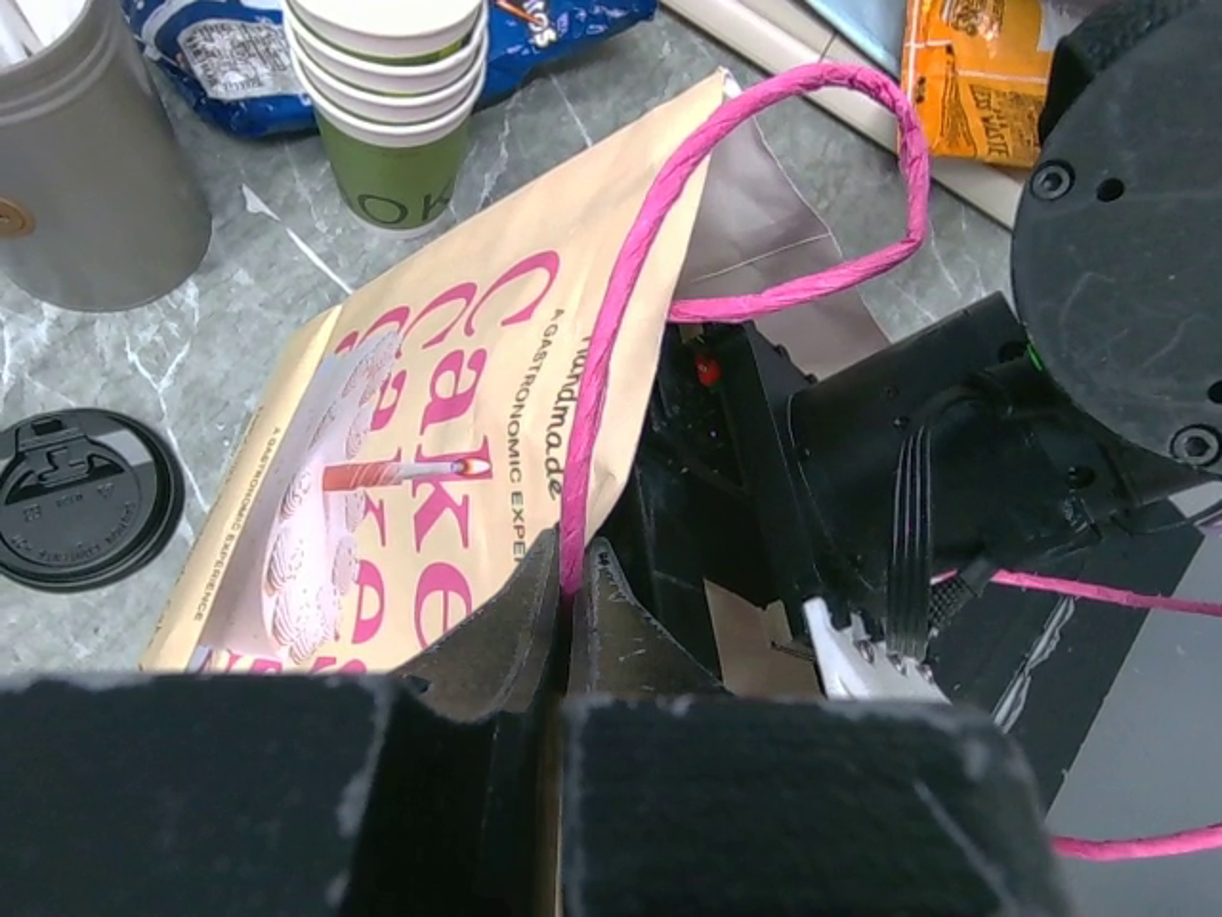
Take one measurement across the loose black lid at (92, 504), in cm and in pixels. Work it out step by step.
Actual size ≈ 8.5 cm
Opposite edges: (92, 409), (92, 587)
Size in the image = 587 - 409 = 178 px
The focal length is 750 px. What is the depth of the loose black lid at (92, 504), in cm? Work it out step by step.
Distance from the camera = focal length · actual size / size in the image = 750 · 8.5 / 178 = 35.8 cm
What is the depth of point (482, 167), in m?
0.471
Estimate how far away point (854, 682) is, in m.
0.151
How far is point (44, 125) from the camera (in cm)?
27.9
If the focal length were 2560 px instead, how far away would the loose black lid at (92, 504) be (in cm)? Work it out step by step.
Distance from the camera = focal length · actual size / size in the image = 2560 · 8.5 / 178 = 122.2 cm
